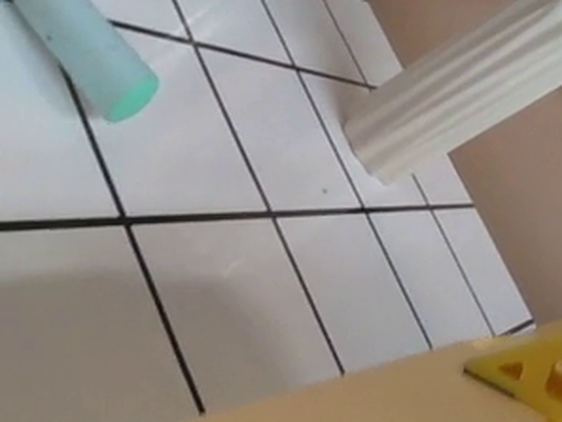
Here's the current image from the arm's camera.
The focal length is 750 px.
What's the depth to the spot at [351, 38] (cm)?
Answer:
about 57.8 cm
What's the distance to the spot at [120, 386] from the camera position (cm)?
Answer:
about 23.8 cm
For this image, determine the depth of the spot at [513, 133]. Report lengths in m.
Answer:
about 0.653 m
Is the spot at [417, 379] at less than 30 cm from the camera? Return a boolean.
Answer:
true
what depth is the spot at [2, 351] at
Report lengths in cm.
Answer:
about 21.1 cm
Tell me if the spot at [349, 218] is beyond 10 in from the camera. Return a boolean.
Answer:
true
